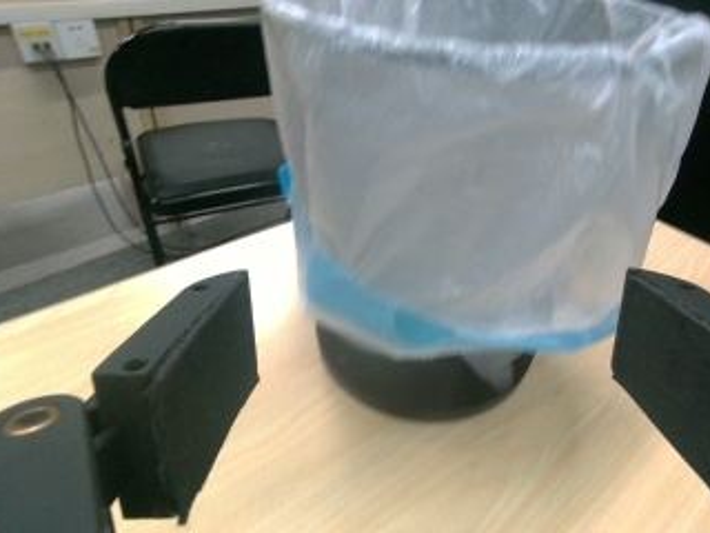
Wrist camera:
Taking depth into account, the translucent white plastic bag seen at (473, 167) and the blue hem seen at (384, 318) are 94 millimetres apart.
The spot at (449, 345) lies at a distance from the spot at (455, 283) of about 42 millimetres.
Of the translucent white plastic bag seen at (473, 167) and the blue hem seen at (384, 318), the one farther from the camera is the blue hem.
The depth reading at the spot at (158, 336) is 76 millimetres.
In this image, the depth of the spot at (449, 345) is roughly 260 millimetres.
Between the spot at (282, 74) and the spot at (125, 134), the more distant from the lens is the spot at (125, 134).
